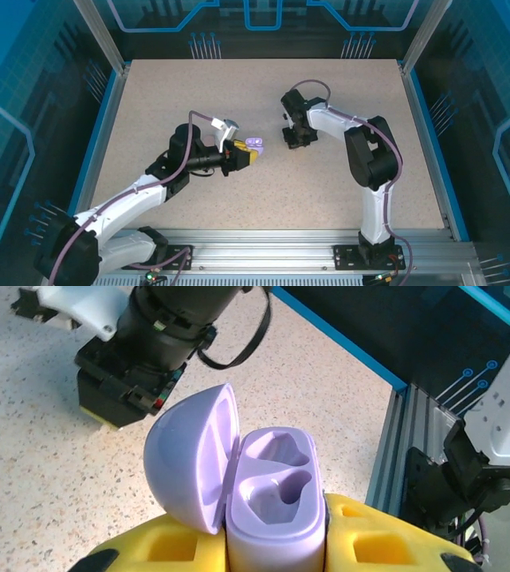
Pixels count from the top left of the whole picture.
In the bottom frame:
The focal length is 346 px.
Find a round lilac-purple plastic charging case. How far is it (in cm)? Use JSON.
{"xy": [275, 516], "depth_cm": 7.2}
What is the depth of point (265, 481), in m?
0.078
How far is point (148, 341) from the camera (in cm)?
23.6
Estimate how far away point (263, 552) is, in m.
0.061
